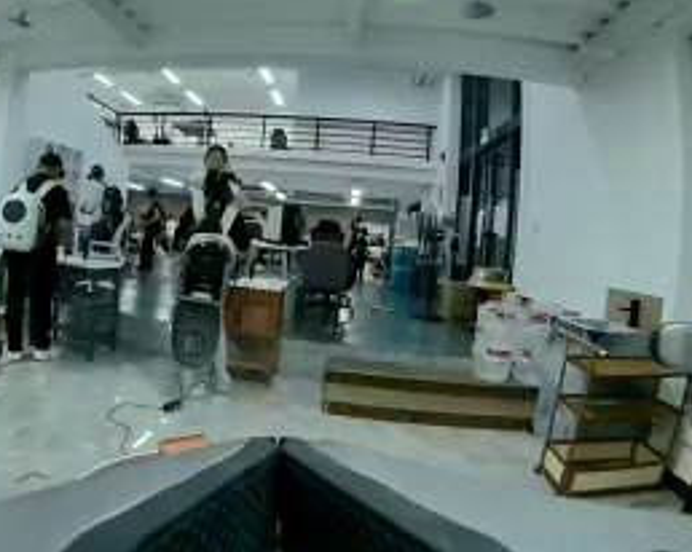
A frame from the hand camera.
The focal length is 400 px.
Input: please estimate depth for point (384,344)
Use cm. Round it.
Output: 364 centimetres or so.
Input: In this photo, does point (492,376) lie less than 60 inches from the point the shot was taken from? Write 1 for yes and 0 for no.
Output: 0
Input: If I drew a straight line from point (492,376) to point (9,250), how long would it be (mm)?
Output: It comes to 3838 millimetres.
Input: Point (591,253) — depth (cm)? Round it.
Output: I'd estimate 315 centimetres.
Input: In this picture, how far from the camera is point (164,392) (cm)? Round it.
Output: Roughly 262 centimetres from the viewpoint.
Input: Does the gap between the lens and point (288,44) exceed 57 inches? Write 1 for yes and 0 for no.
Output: 1
